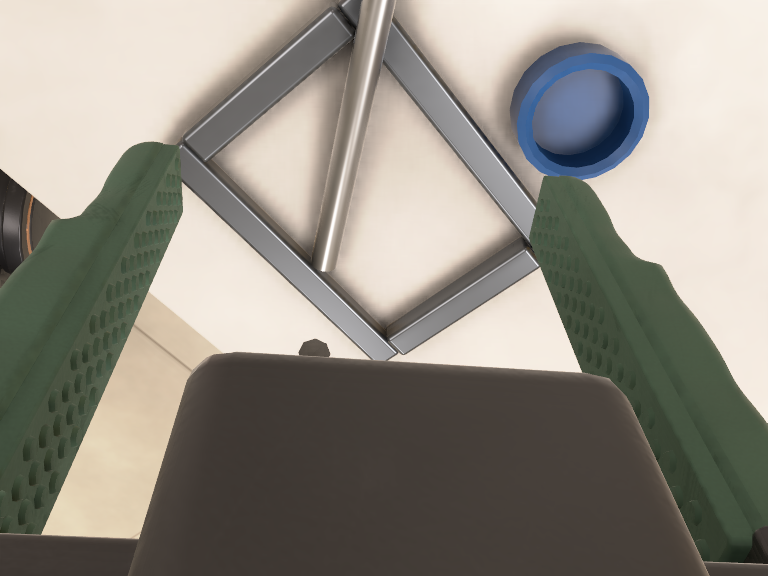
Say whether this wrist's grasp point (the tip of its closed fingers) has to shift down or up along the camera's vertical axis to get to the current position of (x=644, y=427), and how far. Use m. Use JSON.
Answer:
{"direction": "down", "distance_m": 0.042}

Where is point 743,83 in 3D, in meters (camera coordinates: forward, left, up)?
(0.250, -0.123, 0.070)

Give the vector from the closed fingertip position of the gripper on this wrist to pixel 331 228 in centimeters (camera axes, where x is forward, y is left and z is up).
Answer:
(9.4, 1.4, 0.0)

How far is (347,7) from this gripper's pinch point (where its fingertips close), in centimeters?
8.6

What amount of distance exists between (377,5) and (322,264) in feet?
0.316

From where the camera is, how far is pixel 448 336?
0.304 meters

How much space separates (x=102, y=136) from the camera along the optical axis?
251 millimetres

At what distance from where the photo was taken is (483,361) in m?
0.313

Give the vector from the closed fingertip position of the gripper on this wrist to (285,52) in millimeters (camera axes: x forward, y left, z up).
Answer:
(61, 26, 52)

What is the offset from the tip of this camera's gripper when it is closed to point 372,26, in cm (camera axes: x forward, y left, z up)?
(4.9, -0.2, 5.6)

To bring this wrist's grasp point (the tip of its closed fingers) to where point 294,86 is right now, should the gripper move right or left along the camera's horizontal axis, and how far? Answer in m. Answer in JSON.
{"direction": "left", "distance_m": 0.024}

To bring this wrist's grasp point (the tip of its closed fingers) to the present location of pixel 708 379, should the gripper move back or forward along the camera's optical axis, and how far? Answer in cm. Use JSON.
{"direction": "back", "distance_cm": 6.1}

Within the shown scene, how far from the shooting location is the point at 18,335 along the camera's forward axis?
0.099 m

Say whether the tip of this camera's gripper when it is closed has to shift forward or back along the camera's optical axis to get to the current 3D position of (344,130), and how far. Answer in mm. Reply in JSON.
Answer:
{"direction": "forward", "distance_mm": 71}

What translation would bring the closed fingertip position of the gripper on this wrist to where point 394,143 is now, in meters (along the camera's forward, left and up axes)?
(0.090, -0.009, 0.029)

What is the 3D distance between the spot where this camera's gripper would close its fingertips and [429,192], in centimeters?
10.4

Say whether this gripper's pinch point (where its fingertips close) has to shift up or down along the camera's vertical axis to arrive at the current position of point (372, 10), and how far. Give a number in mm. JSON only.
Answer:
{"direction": "up", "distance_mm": 60}

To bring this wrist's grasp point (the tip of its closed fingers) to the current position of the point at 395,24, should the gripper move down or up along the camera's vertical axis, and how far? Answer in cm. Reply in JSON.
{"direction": "up", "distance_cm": 6.0}
